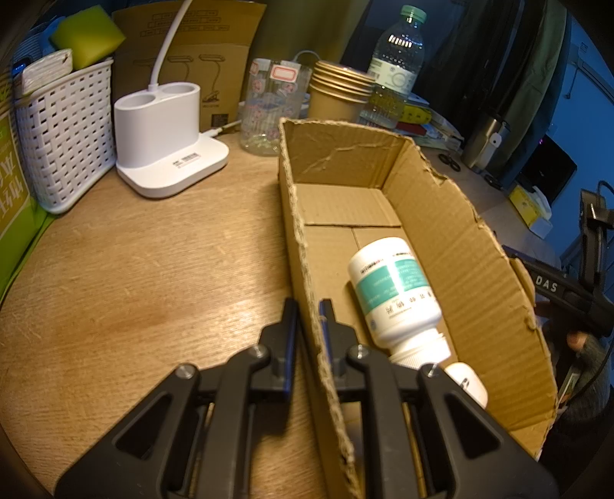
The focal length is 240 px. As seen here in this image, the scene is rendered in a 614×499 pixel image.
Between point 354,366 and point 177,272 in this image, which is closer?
point 354,366

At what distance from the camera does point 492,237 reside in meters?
0.117

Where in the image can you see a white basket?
(65, 131)

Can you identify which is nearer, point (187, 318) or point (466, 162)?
point (187, 318)

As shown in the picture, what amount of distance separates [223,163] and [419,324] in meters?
0.206

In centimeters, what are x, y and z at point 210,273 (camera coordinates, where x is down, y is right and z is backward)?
(1.6, -5.8, -13.8)

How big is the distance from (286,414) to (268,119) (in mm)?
242

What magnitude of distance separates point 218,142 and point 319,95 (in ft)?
0.398

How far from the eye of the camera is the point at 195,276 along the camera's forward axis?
13.4cm

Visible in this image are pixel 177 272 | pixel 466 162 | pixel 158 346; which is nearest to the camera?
pixel 158 346

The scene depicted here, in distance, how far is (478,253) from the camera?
0.419 ft

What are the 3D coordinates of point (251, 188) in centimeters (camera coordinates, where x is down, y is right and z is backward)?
(-5.3, -4.6, -20.0)

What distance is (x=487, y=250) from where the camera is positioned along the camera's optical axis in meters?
0.120

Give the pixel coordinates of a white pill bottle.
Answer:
(395, 292)

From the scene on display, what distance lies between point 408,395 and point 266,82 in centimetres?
24.6

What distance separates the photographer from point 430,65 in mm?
447

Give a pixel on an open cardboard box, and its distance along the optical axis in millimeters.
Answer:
(453,246), 149 millimeters

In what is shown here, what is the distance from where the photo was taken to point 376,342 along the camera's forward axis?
11.7cm

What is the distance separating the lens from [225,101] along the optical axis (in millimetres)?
231

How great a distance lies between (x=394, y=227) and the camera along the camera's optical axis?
0.665ft
